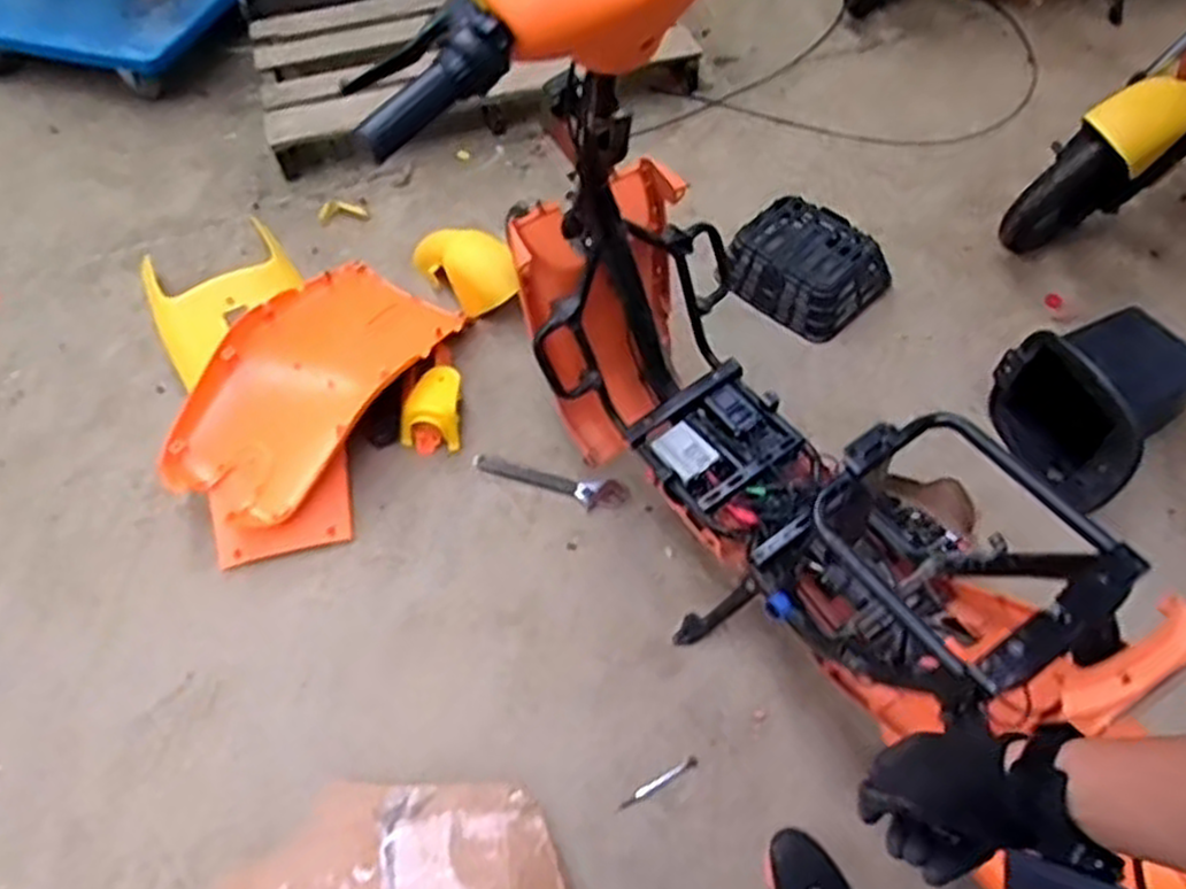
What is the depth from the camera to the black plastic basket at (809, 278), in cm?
189.1
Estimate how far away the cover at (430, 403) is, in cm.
172.3
